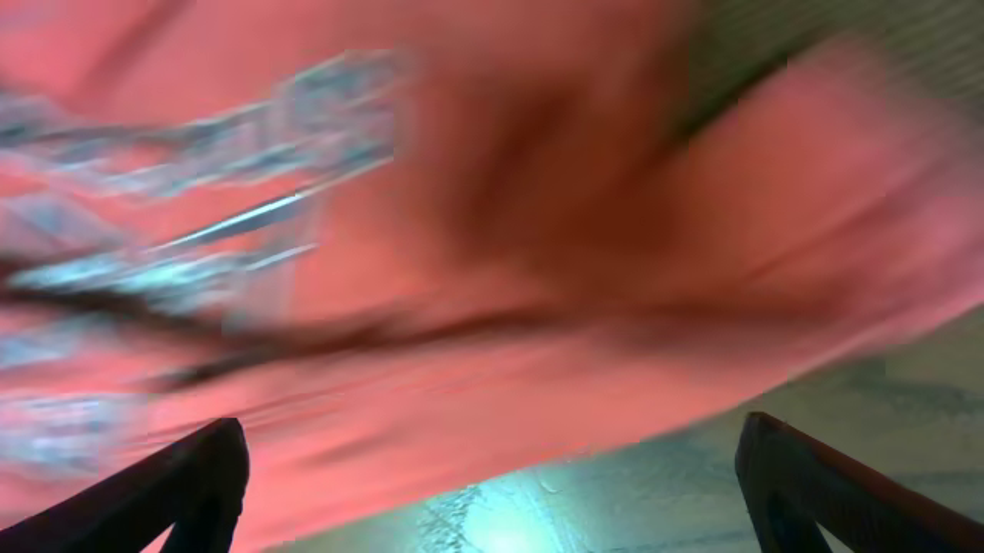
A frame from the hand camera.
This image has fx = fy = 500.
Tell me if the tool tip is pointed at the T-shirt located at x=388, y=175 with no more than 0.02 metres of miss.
No
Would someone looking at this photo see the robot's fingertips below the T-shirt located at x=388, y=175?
Yes
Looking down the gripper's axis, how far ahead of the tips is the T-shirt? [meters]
0.136
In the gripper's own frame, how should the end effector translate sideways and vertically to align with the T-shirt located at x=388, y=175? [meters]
left 0.042 and up 0.022
